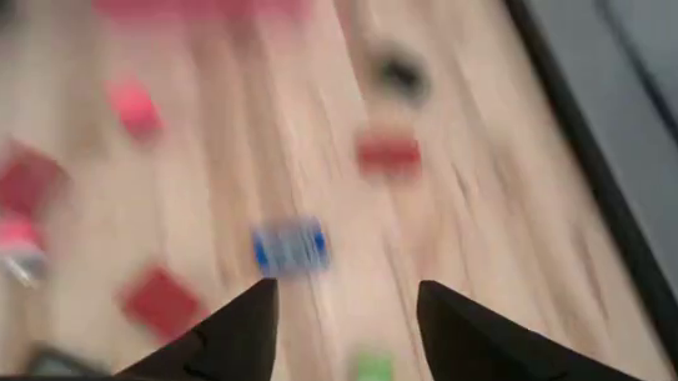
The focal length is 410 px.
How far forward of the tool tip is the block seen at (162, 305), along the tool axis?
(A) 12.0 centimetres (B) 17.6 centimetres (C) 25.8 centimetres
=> B
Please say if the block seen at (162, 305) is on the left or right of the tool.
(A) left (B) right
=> A
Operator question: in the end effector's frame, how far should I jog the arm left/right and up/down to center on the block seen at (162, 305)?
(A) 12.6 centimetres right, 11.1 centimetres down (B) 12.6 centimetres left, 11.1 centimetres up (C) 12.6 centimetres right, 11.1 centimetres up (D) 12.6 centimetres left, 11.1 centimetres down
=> D
